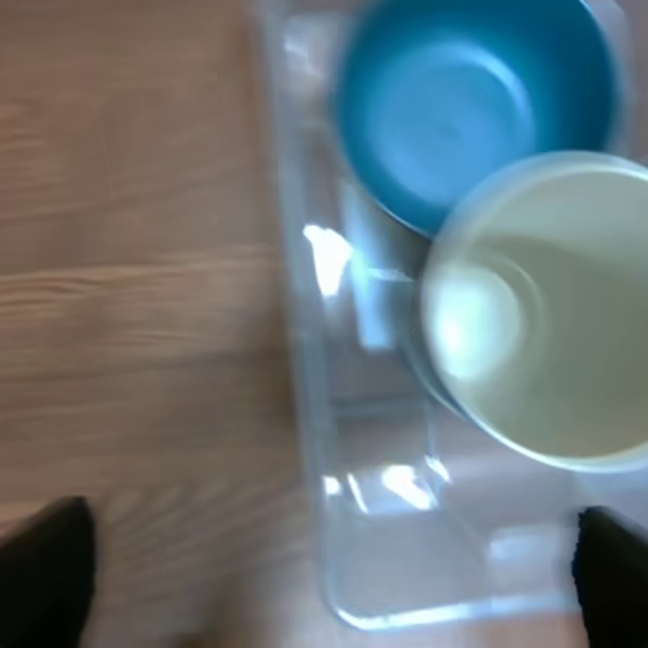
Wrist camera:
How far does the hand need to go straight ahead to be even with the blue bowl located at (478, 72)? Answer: Looks like 367 mm.
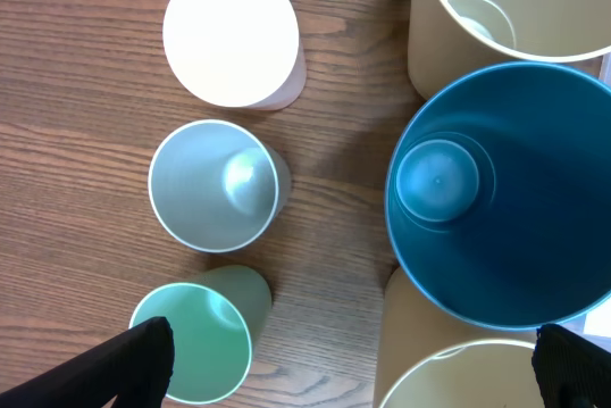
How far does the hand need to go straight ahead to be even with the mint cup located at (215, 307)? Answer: Looks like 165 mm.
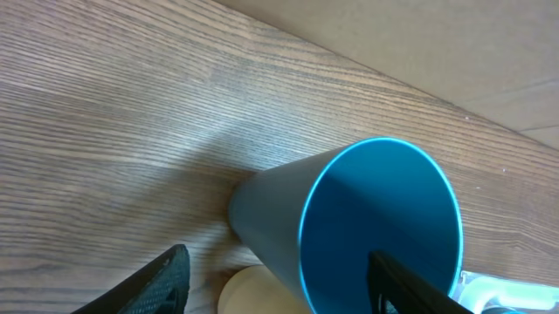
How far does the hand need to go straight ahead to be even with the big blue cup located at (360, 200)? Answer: Looks like 92 mm.
